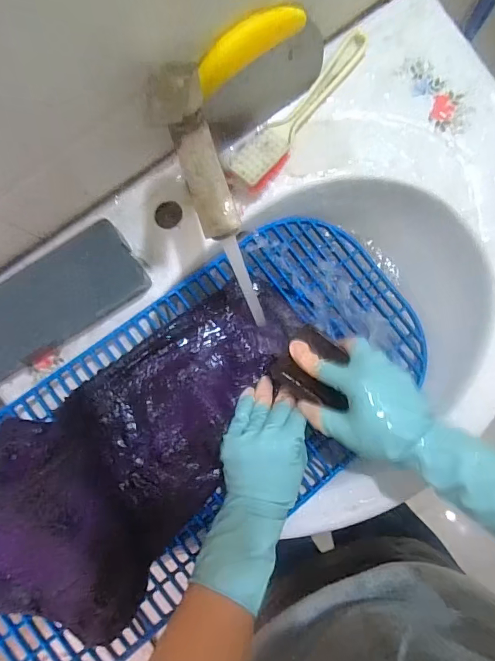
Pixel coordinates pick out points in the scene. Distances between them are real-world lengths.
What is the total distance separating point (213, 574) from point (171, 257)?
0.30 metres

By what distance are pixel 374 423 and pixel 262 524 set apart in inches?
5.15

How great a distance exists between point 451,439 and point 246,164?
1.014 ft

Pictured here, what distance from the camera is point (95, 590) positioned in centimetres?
32.8

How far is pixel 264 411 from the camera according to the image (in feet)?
1.37

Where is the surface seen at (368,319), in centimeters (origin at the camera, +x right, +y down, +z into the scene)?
(13.7, -1.2, 48.1)

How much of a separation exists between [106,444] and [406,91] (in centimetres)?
47.1

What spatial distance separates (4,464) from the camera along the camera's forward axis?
397 millimetres

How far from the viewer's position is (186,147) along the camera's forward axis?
1.092 feet

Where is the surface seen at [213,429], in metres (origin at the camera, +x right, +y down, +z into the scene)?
(-0.034, 0.098, 0.422)

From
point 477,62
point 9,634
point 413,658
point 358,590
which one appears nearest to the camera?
point 413,658

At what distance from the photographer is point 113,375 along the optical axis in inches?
16.43

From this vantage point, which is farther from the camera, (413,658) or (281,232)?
(281,232)

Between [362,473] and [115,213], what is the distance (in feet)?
1.24

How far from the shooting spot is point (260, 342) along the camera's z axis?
43.7 cm

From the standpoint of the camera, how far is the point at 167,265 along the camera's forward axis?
0.46 m

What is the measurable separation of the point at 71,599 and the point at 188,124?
37.4 centimetres

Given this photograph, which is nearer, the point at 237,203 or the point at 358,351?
the point at 358,351

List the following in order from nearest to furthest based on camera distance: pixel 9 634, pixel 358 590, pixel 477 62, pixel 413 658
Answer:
pixel 413 658, pixel 9 634, pixel 477 62, pixel 358 590

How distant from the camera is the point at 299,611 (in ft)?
1.82

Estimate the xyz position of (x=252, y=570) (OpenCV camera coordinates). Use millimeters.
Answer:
(4, 199, 352)

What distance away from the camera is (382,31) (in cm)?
44.3

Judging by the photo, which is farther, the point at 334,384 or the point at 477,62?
the point at 477,62
